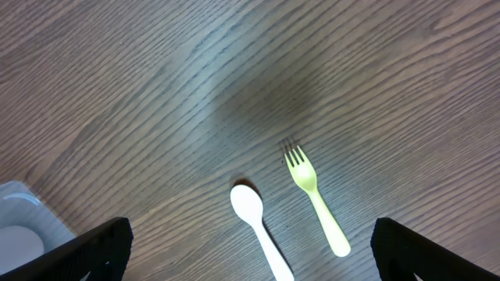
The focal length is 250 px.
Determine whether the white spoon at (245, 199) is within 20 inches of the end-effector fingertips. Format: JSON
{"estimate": true}
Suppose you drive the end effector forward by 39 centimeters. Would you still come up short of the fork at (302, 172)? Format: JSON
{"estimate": false}
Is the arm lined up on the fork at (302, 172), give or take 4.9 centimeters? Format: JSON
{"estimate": false}
